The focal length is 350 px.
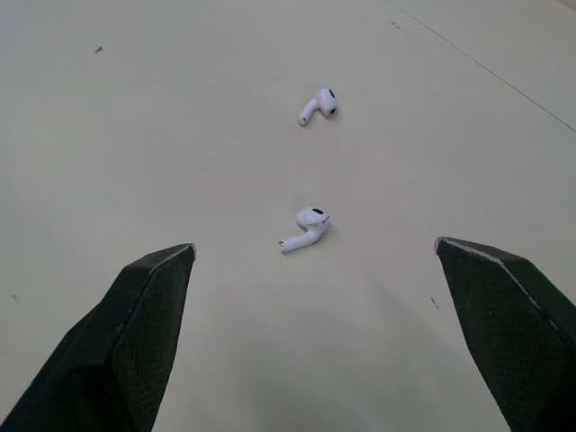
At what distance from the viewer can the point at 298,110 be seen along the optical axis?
0.226 m

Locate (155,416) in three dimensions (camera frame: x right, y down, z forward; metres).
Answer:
(-0.028, 0.042, 0.074)

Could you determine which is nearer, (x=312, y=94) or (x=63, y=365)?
(x=63, y=365)

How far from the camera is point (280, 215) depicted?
7.46 inches

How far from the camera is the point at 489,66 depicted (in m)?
0.275

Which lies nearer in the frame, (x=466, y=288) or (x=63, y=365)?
(x=63, y=365)

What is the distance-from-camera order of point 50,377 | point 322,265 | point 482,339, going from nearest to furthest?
1. point 50,377
2. point 482,339
3. point 322,265

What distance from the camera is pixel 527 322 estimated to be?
0.211ft

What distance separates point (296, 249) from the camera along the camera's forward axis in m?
0.181

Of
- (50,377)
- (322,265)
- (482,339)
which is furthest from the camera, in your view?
(322,265)

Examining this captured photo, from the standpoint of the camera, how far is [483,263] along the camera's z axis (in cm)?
7.9

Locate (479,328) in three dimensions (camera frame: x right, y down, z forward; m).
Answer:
(0.044, 0.026, 0.081)

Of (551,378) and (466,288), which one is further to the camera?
(466,288)

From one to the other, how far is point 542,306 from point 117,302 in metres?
0.077

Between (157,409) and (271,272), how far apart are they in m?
0.099

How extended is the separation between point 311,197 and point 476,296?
12.4 centimetres

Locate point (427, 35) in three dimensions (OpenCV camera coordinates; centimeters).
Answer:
(11.2, -14.7, 27.9)

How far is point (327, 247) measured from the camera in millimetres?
183

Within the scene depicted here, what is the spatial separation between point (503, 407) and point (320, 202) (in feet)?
0.449

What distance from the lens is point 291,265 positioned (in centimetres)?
17.5

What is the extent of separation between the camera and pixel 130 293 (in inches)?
2.62

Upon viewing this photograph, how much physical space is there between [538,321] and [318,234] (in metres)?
0.117
